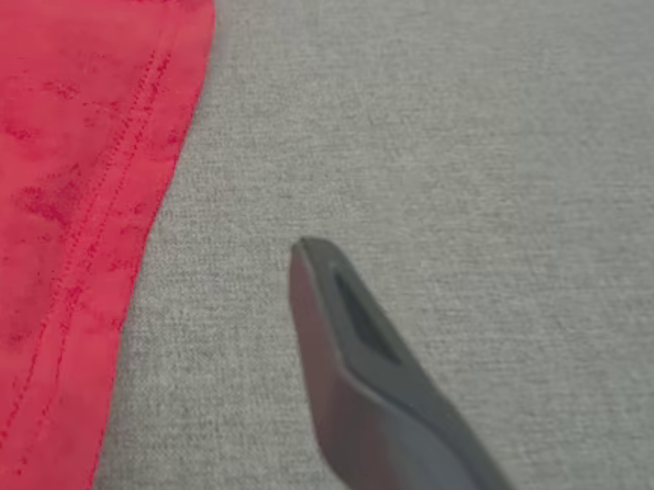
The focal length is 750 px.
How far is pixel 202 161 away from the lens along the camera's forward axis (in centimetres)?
20.7

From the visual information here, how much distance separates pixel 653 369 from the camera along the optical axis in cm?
19.2

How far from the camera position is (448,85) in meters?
0.248

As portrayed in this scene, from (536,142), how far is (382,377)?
164 mm

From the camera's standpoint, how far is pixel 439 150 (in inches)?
8.90

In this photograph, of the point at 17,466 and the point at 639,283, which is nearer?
the point at 17,466

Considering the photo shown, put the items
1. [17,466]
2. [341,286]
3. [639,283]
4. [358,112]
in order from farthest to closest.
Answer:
[358,112] > [639,283] > [17,466] > [341,286]

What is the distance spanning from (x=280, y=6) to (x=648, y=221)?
0.436 feet

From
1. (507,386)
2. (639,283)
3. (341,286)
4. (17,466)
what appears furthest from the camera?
(639,283)

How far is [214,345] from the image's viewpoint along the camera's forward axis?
17.2cm

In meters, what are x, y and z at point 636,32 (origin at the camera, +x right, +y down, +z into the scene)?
(0.103, -0.074, 0.285)

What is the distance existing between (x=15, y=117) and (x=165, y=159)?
1.83 inches

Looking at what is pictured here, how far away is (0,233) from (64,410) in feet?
0.166

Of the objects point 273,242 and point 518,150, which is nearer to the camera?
point 273,242

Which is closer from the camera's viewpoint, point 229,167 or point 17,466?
point 17,466

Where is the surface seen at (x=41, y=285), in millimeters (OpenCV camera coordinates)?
(-67, 10, 169)

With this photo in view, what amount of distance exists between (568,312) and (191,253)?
9.0cm

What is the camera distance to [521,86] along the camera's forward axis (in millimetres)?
254

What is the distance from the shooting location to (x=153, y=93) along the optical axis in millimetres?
218

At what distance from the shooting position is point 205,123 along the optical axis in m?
0.218

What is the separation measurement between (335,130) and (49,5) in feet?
0.338

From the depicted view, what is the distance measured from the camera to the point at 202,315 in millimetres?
176

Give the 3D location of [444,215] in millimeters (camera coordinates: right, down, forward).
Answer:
(29, -8, 210)
